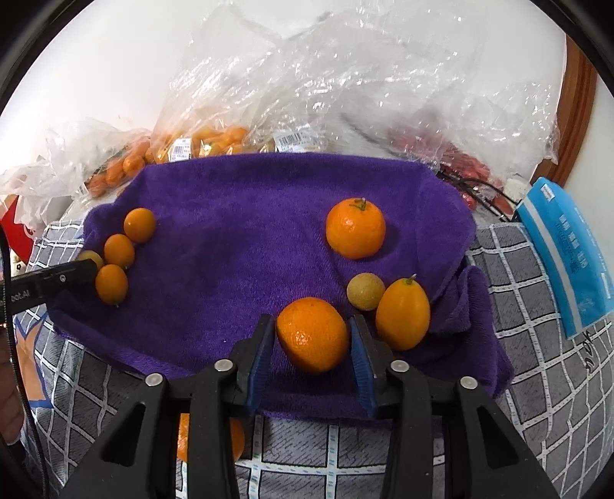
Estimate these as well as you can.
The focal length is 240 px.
> Hey, which is nearer the camera, point x=160, y=183 or point x=294, y=432?
Point x=294, y=432.
> closer to camera: point x=471, y=88 or point x=342, y=364?
Point x=342, y=364.
> which one is more distant point x=332, y=194 or point x=321, y=256
Point x=332, y=194.
> i need the depth for point x=280, y=293
[mm]
156 mm.
